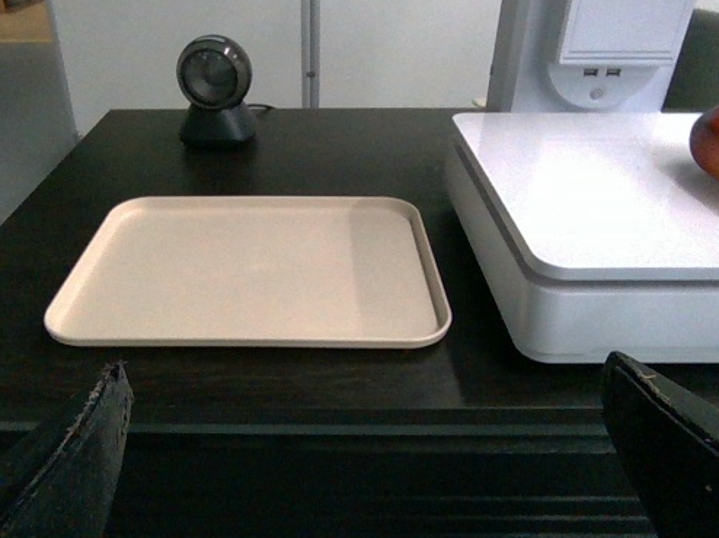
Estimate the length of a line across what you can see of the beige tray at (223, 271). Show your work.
Physical size ≈ 29.7 cm
Edges: (73, 270), (437, 273)
Apparent size = √((437 - 73)² + (273 - 270)²) = 364 px
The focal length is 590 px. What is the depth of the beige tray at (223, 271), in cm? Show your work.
Distance from the camera = focal length · physical size / apparent size = 590 · 29.7 / 364 = 48.1 cm
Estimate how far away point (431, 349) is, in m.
0.41
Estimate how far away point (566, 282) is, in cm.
35.7
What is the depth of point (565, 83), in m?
0.62
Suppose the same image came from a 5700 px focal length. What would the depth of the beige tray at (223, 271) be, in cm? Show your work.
Distance from the camera = focal length · physical size / apparent size = 5700 · 29.7 / 364 = 465.1 cm
